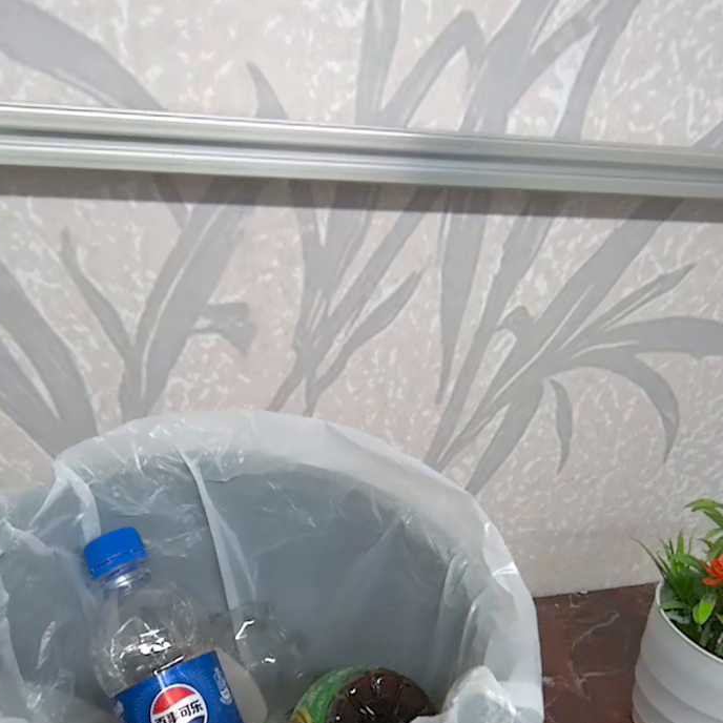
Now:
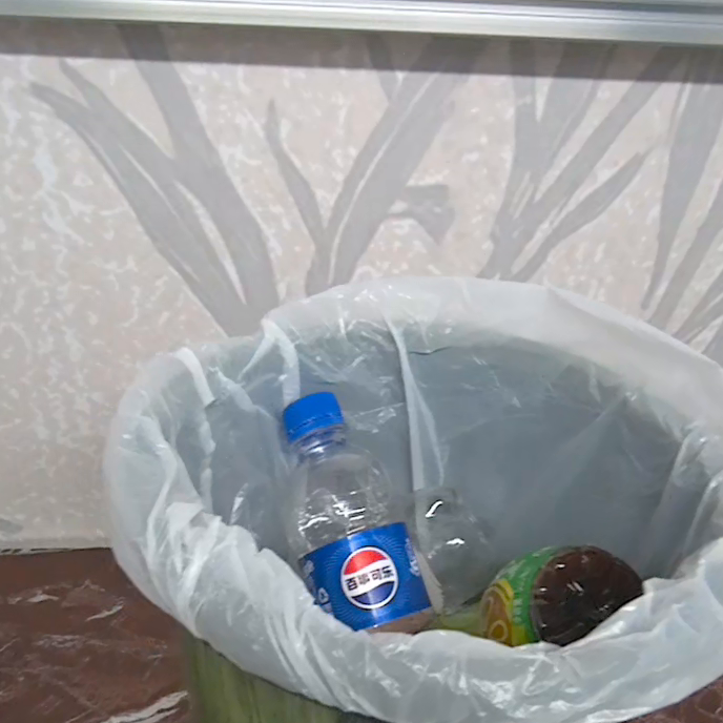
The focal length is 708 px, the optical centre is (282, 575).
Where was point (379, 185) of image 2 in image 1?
[181, 304]
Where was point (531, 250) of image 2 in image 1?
[331, 357]
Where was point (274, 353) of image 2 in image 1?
[68, 495]
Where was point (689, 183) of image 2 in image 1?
[462, 296]
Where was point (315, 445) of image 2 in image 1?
[121, 579]
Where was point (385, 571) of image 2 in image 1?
[193, 706]
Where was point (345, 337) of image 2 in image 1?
[141, 472]
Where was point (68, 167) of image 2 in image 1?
out of view
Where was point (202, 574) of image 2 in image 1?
out of view
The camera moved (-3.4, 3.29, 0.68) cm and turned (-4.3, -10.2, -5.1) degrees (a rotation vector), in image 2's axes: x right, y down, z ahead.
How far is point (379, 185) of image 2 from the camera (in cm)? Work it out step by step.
In image 1: (181, 304)
Lens distortion: small, but non-square pixels can throw off triangulation
Depth by eye ≈ 51.4 cm
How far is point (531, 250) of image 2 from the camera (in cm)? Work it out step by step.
In image 1: (331, 357)
Lens distortion: small, but non-square pixels can throw off triangulation
Depth by eye ≈ 54.9 cm
